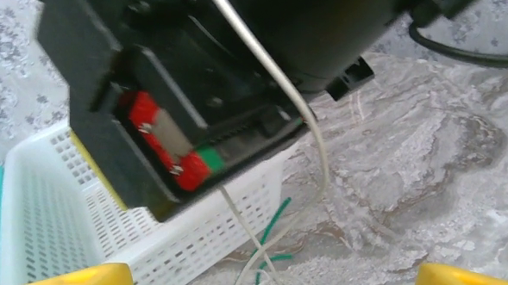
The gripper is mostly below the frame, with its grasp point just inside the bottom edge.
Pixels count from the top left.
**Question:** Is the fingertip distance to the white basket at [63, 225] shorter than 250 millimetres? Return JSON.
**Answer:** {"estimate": false}

